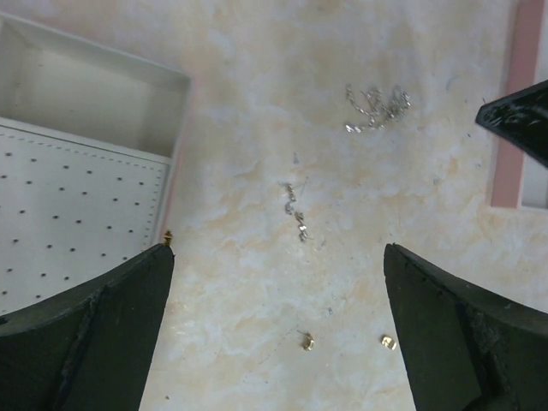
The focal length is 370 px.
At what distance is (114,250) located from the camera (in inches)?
8.43

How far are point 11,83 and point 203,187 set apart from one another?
142 mm

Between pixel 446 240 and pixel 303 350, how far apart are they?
0.613ft

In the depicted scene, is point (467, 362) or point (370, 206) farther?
point (370, 206)

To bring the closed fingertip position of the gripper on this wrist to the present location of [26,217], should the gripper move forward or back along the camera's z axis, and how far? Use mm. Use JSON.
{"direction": "forward", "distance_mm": 51}

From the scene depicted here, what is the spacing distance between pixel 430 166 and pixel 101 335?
352 mm

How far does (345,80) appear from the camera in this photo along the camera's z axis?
0.336 m

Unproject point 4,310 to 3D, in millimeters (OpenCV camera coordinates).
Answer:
(-146, 57, 199)

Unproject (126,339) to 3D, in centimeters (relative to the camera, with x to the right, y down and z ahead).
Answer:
(-4.2, 3.9, 10.6)

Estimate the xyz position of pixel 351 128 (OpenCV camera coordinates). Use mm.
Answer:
(72, -71, 341)

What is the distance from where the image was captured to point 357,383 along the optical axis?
361 mm

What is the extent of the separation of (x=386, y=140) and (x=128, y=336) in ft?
1.002

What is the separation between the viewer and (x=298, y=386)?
341 millimetres

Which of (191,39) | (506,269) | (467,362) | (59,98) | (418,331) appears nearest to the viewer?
(467,362)

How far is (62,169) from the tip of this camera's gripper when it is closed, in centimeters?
13.6

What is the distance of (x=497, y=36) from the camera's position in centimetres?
38.8

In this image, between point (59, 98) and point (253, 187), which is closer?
point (59, 98)

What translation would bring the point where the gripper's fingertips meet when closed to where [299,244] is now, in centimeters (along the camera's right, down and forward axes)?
(2.2, 1.6, 18.3)

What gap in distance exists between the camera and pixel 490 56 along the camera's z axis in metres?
0.387

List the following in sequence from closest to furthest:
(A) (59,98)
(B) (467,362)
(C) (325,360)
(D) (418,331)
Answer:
(B) (467,362)
(D) (418,331)
(A) (59,98)
(C) (325,360)

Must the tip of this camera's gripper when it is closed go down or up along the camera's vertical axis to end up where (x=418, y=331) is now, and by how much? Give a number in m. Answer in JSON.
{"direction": "down", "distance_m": 0.019}

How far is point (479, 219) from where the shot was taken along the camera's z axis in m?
0.397

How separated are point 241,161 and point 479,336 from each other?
25.3 cm

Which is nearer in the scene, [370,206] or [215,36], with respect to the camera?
[215,36]

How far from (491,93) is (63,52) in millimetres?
398

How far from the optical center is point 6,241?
198 mm

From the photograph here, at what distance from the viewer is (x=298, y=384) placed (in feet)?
1.119
